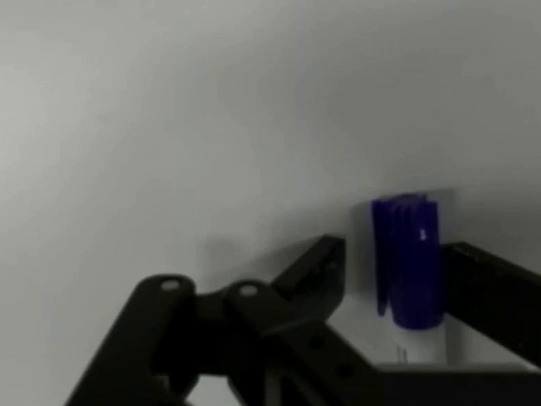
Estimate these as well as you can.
The camera sees the marker seen at (x=410, y=265) at a depth of 14.5 centimetres.
The depth of the point at (x=146, y=45) is 14.8 centimetres.
From the marker seen at (x=410, y=265) to the point at (x=22, y=108) it is 12.5 centimetres.
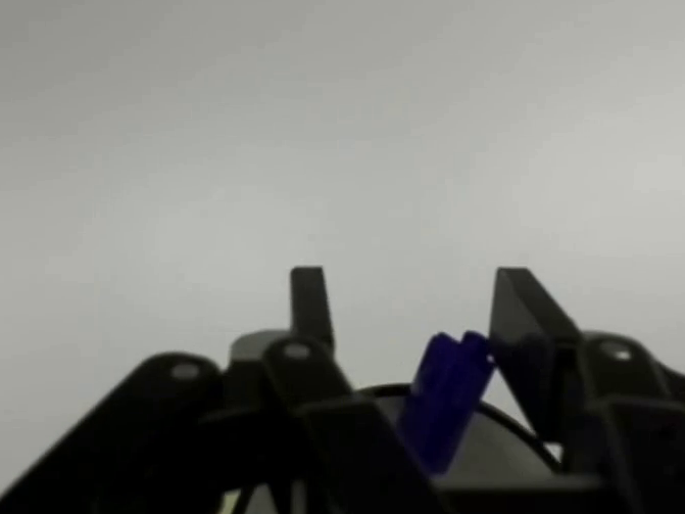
The camera sees the point at (x=95, y=355) at a depth of 25.3 centimetres.
The depth of the point at (x=145, y=238) is 26.8 centimetres.
From the point at (x=64, y=76) to the point at (x=309, y=374) it is 20.6 centimetres.
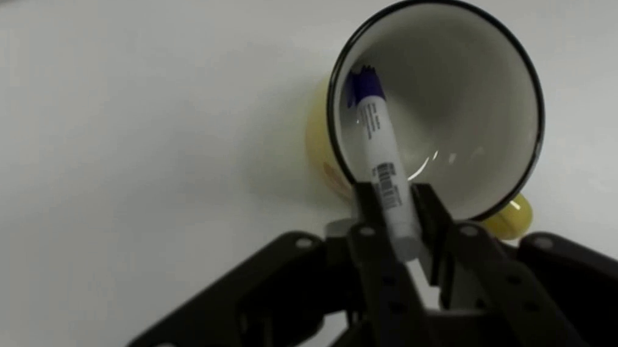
The camera sees the white marker seen at (x=380, y=139) at a depth of 17.8 centimetres.
The depth of the point at (x=74, y=50) is 23.6 centimetres.
From the point at (x=103, y=153) to the white marker seen at (x=380, y=139) it is 15.0 centimetres.
